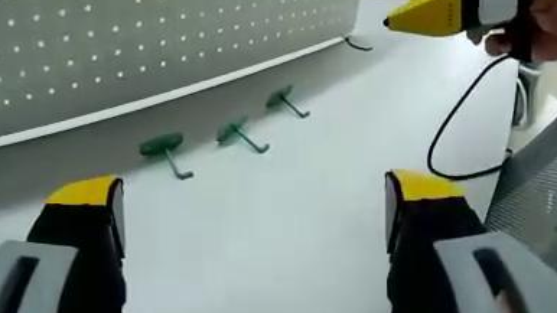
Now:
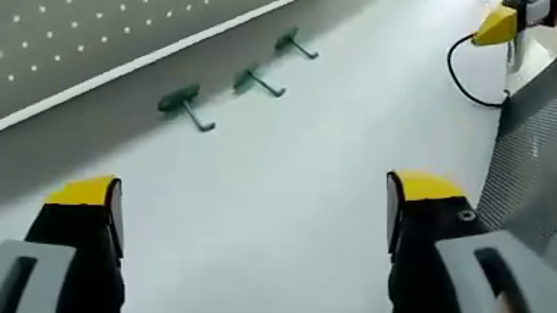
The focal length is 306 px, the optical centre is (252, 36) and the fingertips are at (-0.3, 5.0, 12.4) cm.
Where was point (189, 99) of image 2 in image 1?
[171, 147]
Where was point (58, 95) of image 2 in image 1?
[48, 126]
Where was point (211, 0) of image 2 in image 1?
[206, 53]
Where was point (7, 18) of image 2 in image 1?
[9, 47]
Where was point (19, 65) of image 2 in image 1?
[15, 92]
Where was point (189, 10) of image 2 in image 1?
[184, 61]
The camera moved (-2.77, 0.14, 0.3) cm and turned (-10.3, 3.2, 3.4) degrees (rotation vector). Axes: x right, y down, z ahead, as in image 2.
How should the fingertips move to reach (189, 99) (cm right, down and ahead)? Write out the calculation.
In image 1: (171, 147)
Lens distortion: too large to triangulate
Depth by eye ≈ 28.3 cm
Right of the camera ≈ -6.0 cm
Down from the camera ≈ 6.0 cm
Offset = (right, down, depth) - fingertips = (-6.0, 6.0, 28.3) - (-0.3, 5.0, 12.4) = (-5.7, 1.0, 15.9) cm
Between the fingers? no
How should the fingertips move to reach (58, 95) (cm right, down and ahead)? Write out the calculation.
In image 1: (48, 126)
Lens distortion: too large to triangulate
Depth by eye ≈ 25.9 cm
Right of the camera ≈ -19.5 cm
Down from the camera ≈ 6.0 cm
Offset = (right, down, depth) - fingertips = (-19.5, 6.0, 25.9) - (-0.3, 5.0, 12.4) = (-19.2, 1.0, 13.5) cm
Between the fingers? no
